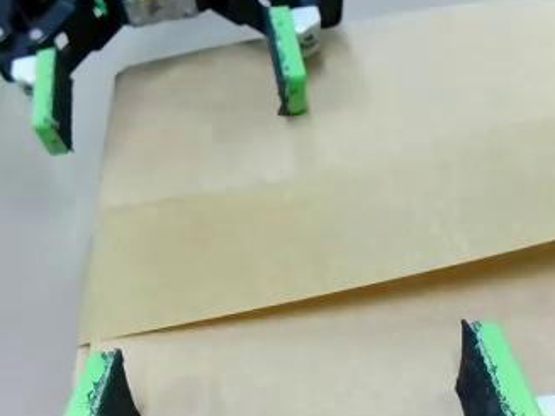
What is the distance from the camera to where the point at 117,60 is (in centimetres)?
48.3

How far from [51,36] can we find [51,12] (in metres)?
0.012

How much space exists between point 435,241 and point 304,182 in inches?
1.92

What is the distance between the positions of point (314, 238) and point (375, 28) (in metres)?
0.115

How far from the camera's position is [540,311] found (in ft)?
0.524

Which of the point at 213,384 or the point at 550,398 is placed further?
the point at 213,384

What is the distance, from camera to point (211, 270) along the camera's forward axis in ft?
0.611

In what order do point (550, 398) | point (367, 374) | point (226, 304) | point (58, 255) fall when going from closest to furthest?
point (550, 398) → point (367, 374) → point (226, 304) → point (58, 255)

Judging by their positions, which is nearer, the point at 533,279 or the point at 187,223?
the point at 533,279

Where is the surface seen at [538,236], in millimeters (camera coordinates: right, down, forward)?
(76, 8, 170)

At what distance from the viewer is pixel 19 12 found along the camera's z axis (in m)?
0.237

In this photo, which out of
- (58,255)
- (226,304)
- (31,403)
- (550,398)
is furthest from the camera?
(58,255)

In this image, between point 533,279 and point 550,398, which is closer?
point 550,398

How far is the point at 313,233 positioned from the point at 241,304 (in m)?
0.032

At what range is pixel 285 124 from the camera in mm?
225

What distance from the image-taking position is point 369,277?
0.174 meters

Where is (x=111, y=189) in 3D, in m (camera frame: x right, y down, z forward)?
(-0.059, -0.007, 0.216)

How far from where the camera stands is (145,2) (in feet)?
0.822

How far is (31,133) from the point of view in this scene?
17.08 inches

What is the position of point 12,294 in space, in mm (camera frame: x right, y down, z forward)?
(-152, 50, 332)

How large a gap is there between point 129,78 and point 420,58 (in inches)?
4.80

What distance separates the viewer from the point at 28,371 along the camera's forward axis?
29.7 centimetres

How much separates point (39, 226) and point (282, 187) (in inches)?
8.72
